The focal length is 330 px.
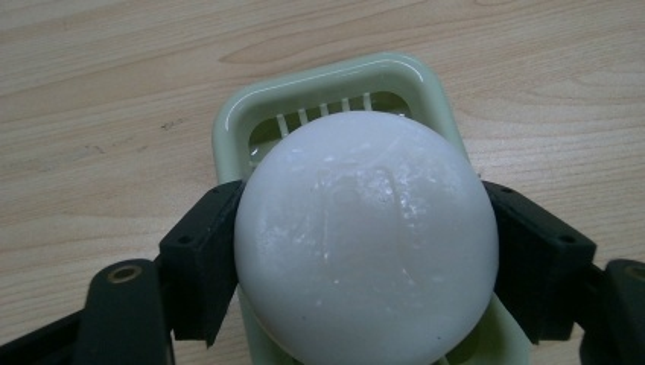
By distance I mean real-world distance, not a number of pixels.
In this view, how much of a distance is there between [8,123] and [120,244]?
84mm

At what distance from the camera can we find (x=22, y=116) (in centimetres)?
15.8

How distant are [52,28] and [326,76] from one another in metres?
0.151

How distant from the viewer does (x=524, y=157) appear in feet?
0.470

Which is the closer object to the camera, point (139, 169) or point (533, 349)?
point (533, 349)

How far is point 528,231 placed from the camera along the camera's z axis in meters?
0.072

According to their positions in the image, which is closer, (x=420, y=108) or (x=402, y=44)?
(x=420, y=108)

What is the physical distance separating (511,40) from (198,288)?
0.169m

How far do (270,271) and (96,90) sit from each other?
0.479 ft

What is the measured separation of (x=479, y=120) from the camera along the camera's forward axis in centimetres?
14.7

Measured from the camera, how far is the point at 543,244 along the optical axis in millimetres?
68

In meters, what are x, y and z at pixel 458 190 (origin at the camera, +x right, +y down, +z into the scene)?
(0.031, 0.002, 0.075)

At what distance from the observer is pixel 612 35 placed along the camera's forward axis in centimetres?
15.2

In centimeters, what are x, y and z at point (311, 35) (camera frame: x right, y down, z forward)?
(-0.6, -7.1, 15.9)

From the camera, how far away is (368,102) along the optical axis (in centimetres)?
13.1

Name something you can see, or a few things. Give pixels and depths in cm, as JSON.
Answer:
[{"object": "egg", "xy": [365, 244], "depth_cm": 7.1}, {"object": "slicer", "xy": [320, 84], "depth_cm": 12.3}]

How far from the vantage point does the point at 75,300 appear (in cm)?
14.1

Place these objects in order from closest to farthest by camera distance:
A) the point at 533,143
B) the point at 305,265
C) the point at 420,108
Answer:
the point at 305,265 → the point at 420,108 → the point at 533,143
